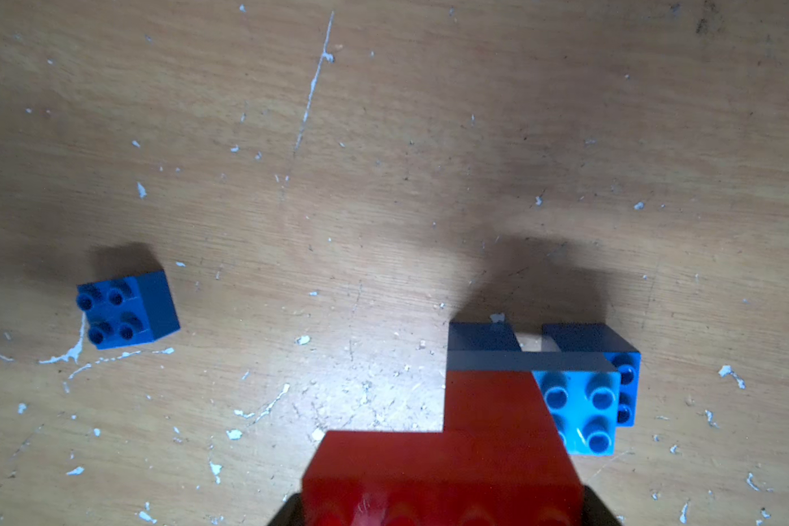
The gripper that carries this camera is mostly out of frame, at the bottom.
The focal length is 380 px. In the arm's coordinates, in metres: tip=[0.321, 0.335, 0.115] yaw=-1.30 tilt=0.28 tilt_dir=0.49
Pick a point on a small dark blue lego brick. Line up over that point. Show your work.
Small dark blue lego brick: pixel (129, 308)
Going straight down, the gripper lands at: (430, 512)
Offset right in the image: about -0.151 m
Offset up in the image: about 0.026 m
Image right, in the arm's axes = (cos(yaw), sin(yaw)) = (cos(-1.30), sin(-1.30)) = (0.267, -0.964)
Image up, in the arm's axes = (-sin(yaw), cos(yaw)) = (0.964, 0.267)
Move = offset right * image right + offset up * image up = -0.151 * (0.267, -0.964) + 0.026 * (0.964, 0.267) = (-0.015, 0.153) m
New position = tip + move = (0.321, 0.335) + (-0.015, 0.153) = (0.306, 0.488) m
Distance to move = sqrt((-0.015)^2 + 0.153^2) = 0.154 m
Lined up to begin with (within 0.02 m)? 0.154 >= 0.02, so no
